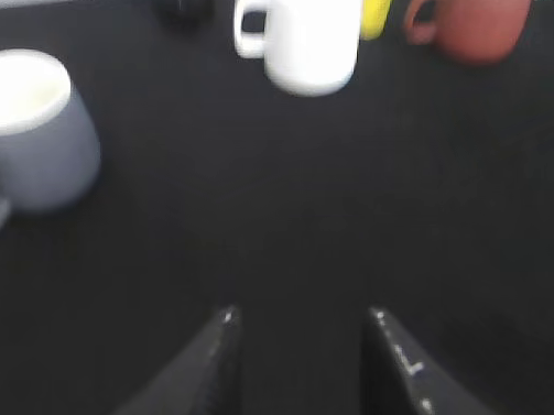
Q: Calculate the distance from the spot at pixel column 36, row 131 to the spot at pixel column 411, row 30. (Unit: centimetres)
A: 37.3 centimeters
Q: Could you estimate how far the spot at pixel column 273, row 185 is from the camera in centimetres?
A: 41.9 centimeters
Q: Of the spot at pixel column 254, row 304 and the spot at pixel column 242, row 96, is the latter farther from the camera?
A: Yes
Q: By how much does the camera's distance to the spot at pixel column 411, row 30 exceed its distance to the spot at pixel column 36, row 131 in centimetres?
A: 19.5 centimeters
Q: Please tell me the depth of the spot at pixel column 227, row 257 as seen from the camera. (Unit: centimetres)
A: 37.3 centimeters
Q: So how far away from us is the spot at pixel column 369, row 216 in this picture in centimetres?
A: 40.2 centimeters
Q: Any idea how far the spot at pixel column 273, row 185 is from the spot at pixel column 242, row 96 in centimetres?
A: 11.3 centimeters
